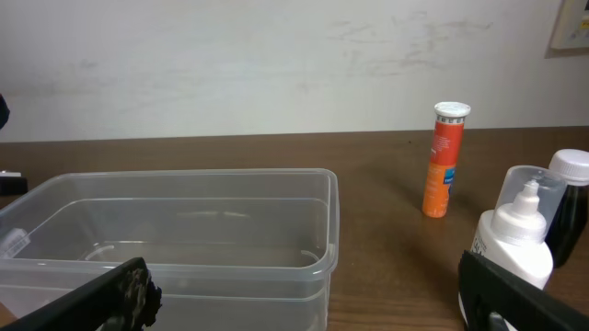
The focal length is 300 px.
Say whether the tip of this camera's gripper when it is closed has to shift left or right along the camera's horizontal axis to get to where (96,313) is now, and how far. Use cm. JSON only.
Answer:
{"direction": "left", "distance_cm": 4.4}

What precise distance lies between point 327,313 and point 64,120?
75.5 centimetres

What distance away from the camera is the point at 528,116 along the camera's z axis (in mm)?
586

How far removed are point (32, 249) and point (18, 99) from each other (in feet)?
1.90

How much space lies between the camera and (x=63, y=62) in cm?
63.0

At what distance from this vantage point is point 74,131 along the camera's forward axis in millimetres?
713

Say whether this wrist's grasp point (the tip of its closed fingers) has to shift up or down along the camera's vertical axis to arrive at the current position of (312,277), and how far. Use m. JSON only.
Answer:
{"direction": "down", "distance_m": 0.038}

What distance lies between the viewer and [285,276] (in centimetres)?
19.3

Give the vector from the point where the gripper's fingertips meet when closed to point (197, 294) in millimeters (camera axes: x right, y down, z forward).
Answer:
(-69, 61, 124)

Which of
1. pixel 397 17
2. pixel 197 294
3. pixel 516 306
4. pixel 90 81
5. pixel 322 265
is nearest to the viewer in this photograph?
pixel 516 306

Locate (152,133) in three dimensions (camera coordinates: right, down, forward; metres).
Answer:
(-0.325, -0.072, 0.694)

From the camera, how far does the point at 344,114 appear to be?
0.62 meters

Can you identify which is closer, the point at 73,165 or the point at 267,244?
the point at 267,244

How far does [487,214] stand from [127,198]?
354mm

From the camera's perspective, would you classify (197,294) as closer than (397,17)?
Yes

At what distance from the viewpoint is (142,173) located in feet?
1.07

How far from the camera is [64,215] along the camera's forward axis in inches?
13.40

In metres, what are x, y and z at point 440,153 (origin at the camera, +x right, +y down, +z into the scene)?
(0.164, -0.013, 0.329)

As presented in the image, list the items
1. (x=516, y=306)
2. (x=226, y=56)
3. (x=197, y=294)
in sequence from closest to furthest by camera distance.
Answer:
(x=516, y=306) < (x=197, y=294) < (x=226, y=56)

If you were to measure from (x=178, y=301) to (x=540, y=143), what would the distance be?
2.037 feet

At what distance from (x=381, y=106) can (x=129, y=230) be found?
495 mm

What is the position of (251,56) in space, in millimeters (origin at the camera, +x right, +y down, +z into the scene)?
(-79, -211, 584)

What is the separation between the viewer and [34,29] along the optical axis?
601 mm

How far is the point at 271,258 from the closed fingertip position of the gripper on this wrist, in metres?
0.25

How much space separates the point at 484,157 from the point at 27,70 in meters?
0.93

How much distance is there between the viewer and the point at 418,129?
62.1cm
